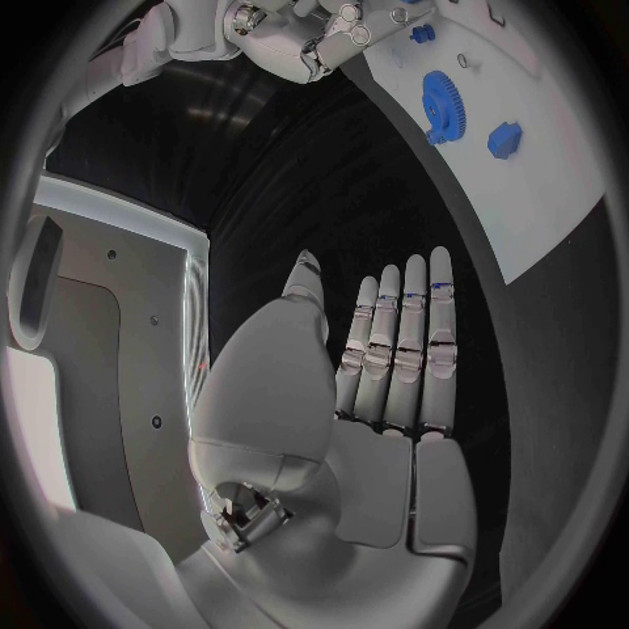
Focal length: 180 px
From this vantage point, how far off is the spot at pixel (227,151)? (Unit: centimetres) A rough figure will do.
105 cm
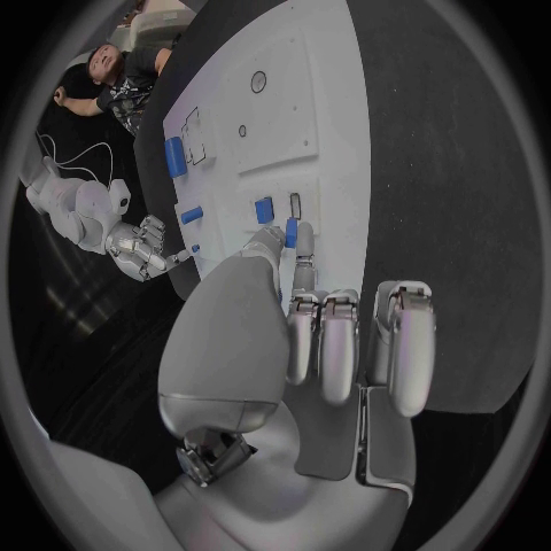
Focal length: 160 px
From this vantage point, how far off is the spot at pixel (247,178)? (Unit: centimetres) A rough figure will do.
19 cm
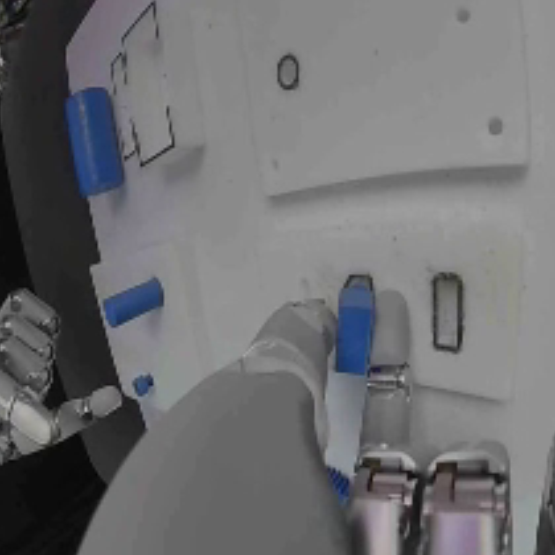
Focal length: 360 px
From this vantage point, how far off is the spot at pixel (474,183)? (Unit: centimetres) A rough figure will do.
12 cm
